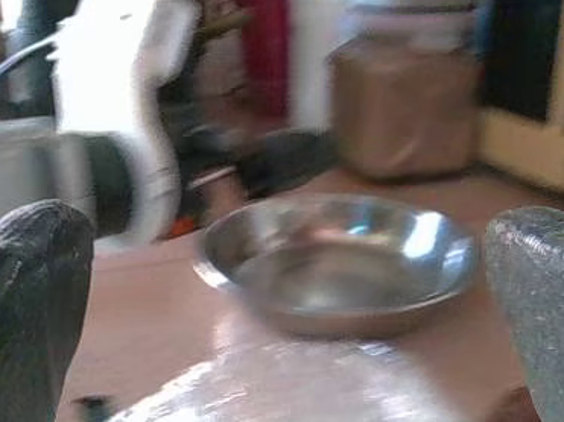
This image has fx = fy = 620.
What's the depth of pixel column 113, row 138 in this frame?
Approx. 24.3 cm.
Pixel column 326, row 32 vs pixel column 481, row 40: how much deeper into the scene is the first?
Approx. 8.4 cm.
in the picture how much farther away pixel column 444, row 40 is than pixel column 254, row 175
Approx. 22.1 cm.
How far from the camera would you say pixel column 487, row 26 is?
Approx. 53.4 cm.
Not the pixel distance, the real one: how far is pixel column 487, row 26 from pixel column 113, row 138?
Approx. 40.5 cm.
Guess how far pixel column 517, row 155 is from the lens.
Approx. 51.5 cm.
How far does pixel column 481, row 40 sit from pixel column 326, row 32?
Approx. 15.9 cm.
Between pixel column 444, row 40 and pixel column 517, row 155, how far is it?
Approx. 11.5 cm.
